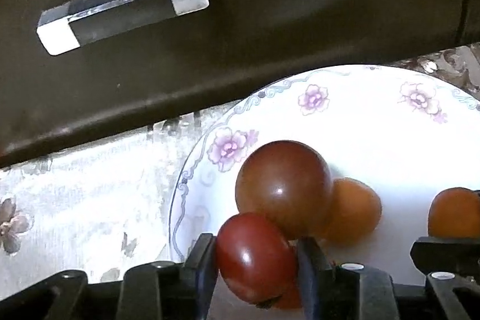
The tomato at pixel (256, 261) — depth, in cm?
Roughly 13.5 cm.
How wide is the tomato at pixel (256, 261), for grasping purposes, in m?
Roughly 0.025 m.
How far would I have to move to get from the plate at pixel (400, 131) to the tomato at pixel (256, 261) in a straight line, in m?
Roughly 0.132 m.
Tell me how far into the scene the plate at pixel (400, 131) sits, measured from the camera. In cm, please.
Roughly 22.8 cm.
